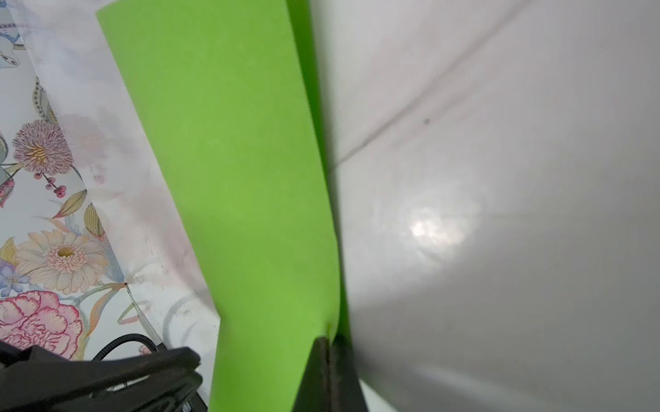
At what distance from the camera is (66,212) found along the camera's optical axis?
0.56m

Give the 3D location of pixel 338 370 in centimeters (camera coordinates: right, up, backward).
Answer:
(0.2, -3.8, -8.0)

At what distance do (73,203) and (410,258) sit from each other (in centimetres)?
69.8

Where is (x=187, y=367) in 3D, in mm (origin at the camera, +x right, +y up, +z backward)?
(-71, -74, -158)

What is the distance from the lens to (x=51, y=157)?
529 mm

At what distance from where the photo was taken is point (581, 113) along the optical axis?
0.117 feet

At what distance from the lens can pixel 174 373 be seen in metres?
0.15

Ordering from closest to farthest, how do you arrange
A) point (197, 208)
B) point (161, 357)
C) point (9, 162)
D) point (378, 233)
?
point (378, 233) < point (197, 208) < point (161, 357) < point (9, 162)

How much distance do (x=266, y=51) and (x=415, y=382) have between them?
0.08m

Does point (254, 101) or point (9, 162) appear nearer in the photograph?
point (254, 101)

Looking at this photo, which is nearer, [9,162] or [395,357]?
[395,357]

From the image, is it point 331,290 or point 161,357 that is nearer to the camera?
point 331,290

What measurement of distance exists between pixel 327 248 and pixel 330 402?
1.24 inches

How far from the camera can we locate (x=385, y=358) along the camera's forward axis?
0.09 m

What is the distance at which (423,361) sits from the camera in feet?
0.24

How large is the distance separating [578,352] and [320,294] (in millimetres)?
59

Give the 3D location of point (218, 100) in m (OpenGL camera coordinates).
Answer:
(-0.030, 0.027, -0.081)

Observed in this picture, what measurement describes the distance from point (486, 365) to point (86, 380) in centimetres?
17.0

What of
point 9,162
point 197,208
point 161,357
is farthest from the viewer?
point 9,162

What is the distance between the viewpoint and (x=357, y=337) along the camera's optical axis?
0.297ft

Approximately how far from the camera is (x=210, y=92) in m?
0.08

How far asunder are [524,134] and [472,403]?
5.6 centimetres

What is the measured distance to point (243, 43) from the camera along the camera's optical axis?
2.60 inches
